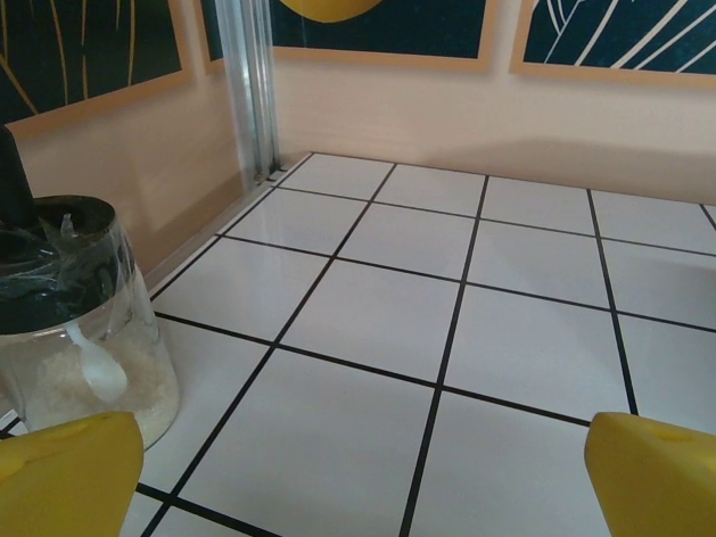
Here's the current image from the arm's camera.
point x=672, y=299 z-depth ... 309 mm.
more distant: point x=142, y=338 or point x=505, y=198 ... Point x=505, y=198.
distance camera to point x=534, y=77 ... 422 mm.
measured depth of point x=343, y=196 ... 436 mm.
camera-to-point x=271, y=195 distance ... 437 mm.
